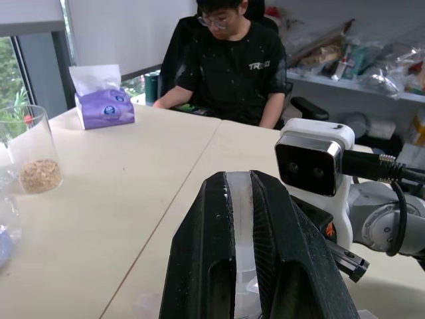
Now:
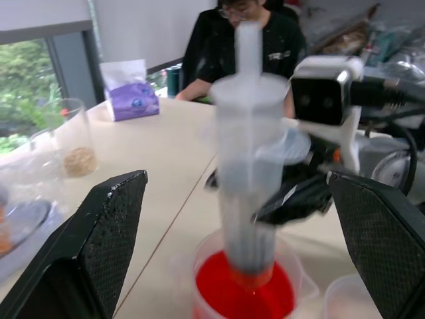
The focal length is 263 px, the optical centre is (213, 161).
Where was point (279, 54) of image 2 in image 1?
[260, 64]
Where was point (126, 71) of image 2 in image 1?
[98, 76]
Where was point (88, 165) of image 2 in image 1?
[50, 179]
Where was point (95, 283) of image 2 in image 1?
on the gripper
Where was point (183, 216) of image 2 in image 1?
[157, 239]
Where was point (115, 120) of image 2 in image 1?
[86, 128]
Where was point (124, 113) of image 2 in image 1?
[95, 121]
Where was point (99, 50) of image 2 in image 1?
[72, 53]
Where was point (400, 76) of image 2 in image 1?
[374, 89]
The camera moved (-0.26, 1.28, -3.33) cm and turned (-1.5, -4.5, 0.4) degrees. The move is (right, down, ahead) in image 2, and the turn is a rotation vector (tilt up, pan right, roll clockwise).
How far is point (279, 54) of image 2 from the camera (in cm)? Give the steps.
Match in image 1: (260, 64)
Lens distortion: small
Without the rotation = (260, 64) rotated by (1.5, 4.5, -0.4) degrees = (282, 54)
Parallax in x = 282 − 279 = 3 px, too small to triangulate
Estimated depth ≈ 106.2 cm
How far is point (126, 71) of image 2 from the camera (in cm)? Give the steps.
Match in image 1: (98, 76)
Lens distortion: small
Without the rotation = (98, 76) rotated by (1.5, 4.5, -0.4) degrees = (120, 72)
Parallax in x = 120 − 126 = -6 px, too small to triangulate
Estimated depth ≈ 63.6 cm
